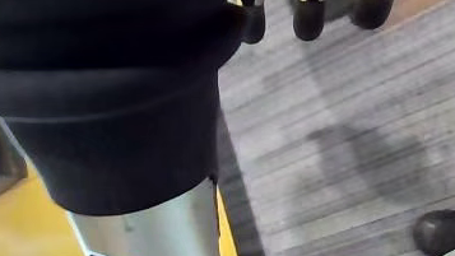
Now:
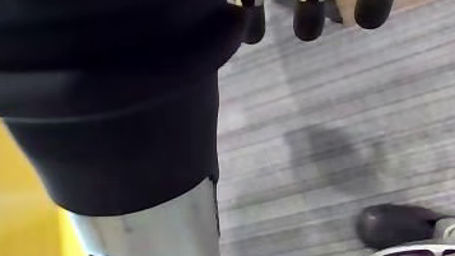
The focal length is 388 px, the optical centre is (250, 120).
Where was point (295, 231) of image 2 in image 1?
[349, 247]
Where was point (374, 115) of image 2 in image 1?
[417, 118]
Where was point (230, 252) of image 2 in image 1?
out of view
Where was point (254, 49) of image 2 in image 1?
[283, 65]
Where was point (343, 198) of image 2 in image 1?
[396, 208]
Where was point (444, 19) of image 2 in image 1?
out of view
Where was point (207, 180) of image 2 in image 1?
on the gripper
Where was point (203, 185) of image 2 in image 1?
on the gripper
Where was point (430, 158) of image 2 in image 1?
out of view
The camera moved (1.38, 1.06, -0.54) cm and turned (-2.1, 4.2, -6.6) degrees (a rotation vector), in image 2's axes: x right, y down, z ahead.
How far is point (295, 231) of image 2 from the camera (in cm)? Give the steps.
Match in image 1: (349, 247)
Lens distortion: small
With the camera's turn undone = (349, 247) rotated by (2.1, -4.2, 6.6) degrees = (304, 238)
Shift in x = 304 - 295 = 9 px, too small to triangulate
Depth by eye: about 61.4 cm
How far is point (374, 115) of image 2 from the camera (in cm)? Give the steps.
Match in image 1: (417, 118)
Lens distortion: small
With the camera's turn undone = (417, 118) rotated by (2.1, -4.2, 6.6) degrees = (384, 121)
Shift in x = 384 - 374 = 10 px
Pixels from centre = 384 - 250 = 134 px
Depth = (focal length * move right - pixels from centre * move ahead) / shift = (388 * 1.38 - 134 * (-0.54)) / 10 = (535.44 - (-72.36)) / 10 = 607.8 / 10 = 60.8 cm
